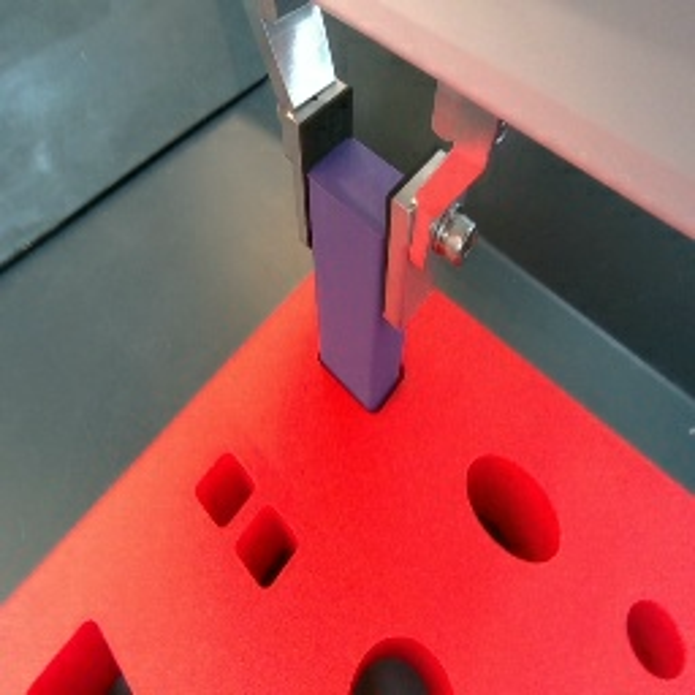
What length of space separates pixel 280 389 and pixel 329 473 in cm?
3.7

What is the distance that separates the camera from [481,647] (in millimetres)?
142

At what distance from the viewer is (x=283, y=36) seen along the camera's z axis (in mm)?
117

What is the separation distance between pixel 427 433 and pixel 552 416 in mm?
53

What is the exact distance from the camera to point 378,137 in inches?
13.40

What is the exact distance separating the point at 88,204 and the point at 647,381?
0.387 meters

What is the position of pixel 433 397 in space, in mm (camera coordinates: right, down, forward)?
(40, 16, 183)

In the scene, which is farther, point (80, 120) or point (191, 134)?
point (191, 134)

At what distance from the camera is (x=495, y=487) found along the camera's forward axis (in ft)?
0.597

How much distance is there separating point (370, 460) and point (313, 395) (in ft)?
0.110

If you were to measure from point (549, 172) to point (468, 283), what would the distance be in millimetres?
67

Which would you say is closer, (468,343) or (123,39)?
(468,343)

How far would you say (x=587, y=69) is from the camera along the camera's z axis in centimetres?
6.1

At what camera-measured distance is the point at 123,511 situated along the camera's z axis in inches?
6.55

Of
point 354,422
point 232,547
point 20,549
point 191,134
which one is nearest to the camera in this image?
point 232,547

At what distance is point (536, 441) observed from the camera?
0.568 feet

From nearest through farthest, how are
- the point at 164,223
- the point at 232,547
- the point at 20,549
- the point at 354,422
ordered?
the point at 232,547
the point at 354,422
the point at 20,549
the point at 164,223

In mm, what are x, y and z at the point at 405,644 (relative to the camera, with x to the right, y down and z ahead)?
(24, 80, 152)

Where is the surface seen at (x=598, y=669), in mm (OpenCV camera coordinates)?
(85, 79, 138)

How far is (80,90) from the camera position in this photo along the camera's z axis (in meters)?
0.315

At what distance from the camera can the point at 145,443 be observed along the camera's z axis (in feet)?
0.766

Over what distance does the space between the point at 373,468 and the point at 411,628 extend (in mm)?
46

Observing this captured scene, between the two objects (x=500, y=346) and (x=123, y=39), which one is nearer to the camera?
(x=500, y=346)
